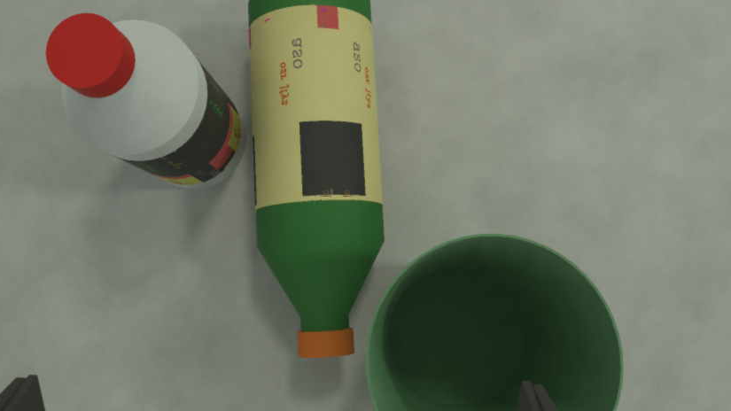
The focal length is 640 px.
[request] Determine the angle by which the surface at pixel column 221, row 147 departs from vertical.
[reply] 0 degrees.
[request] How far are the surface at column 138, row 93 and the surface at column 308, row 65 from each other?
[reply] 9.1 cm.
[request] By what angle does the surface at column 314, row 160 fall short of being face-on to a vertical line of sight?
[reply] 3 degrees.
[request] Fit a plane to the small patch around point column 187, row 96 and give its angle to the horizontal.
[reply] 58 degrees.
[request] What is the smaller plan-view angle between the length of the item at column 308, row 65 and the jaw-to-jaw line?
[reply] 86 degrees.
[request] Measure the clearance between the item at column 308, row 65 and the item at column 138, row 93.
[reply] 1.1 cm.
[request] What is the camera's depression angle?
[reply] 83 degrees.
